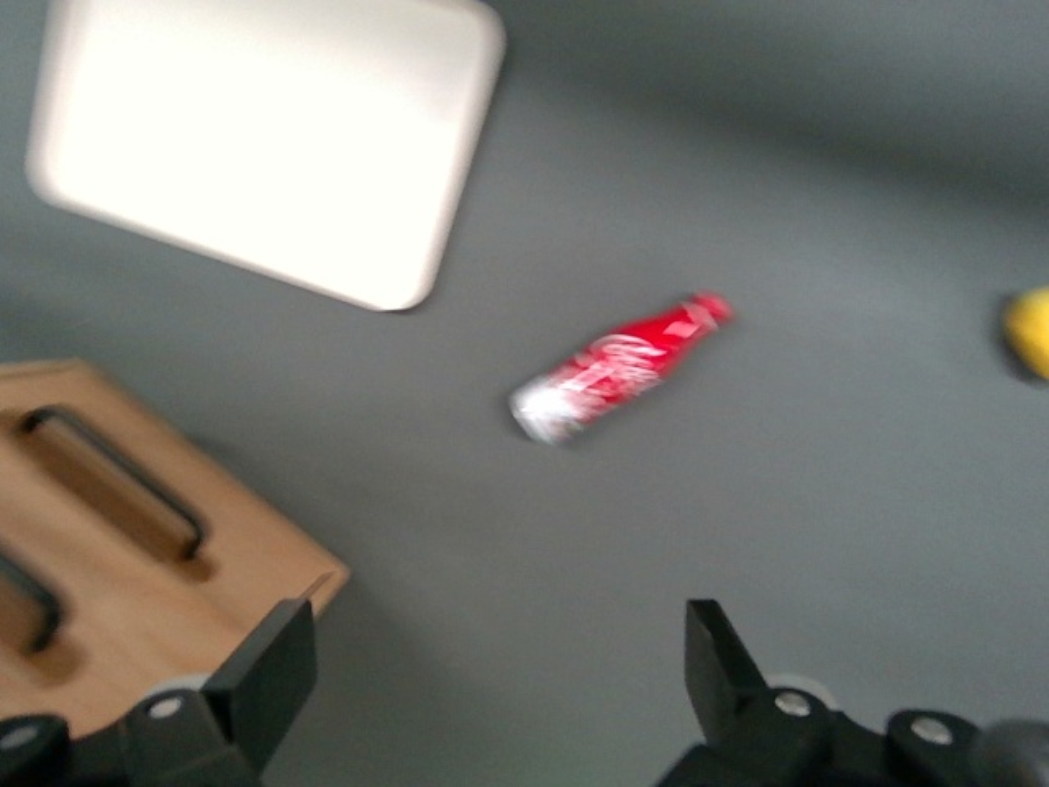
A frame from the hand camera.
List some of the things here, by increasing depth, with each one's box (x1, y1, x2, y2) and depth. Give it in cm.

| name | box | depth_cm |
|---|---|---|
| red soda bottle | [510, 292, 733, 444] | 53.6 |
| white tray | [28, 0, 503, 310] | 55.5 |

